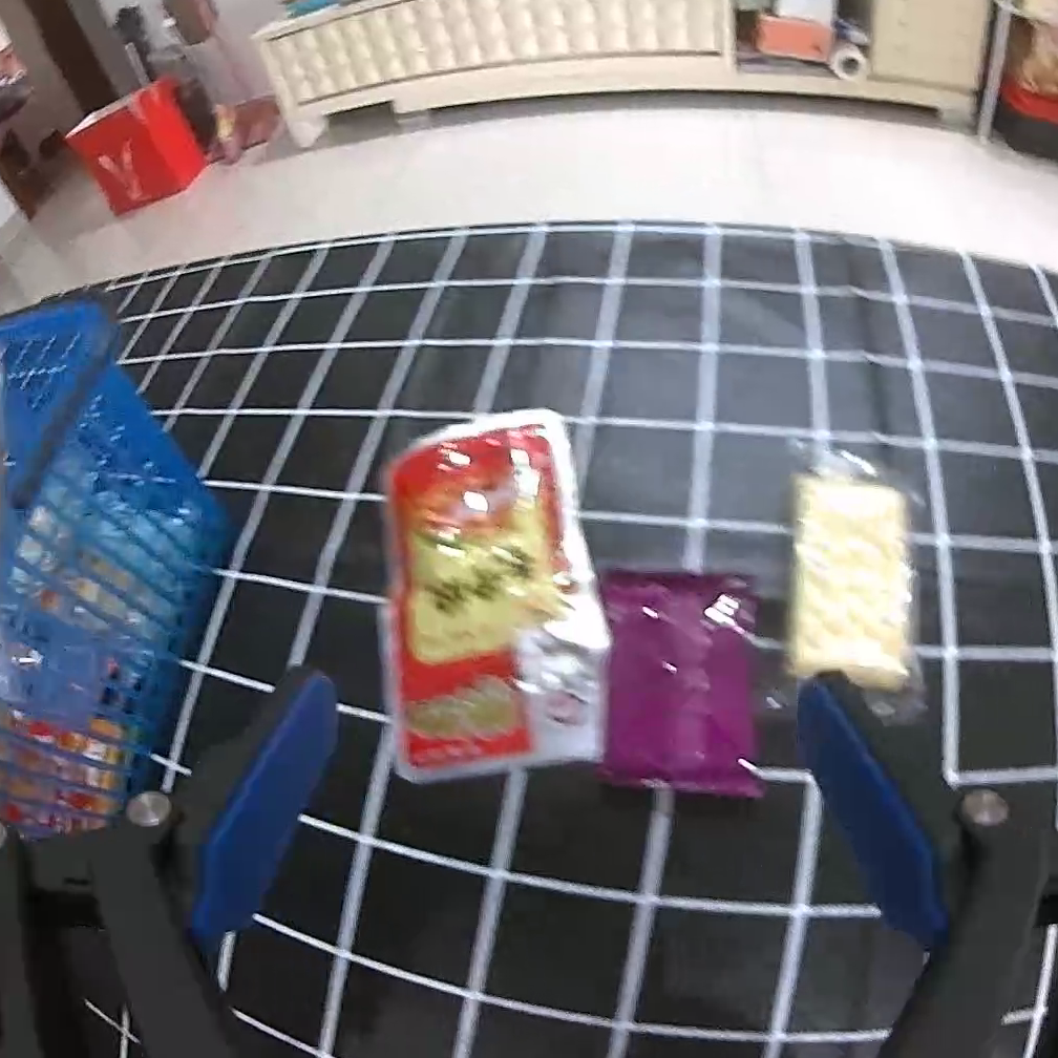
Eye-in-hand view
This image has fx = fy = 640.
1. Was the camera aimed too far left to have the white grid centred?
yes
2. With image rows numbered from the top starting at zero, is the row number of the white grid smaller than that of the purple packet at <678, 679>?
yes
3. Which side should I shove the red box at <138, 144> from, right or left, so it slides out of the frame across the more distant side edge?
left
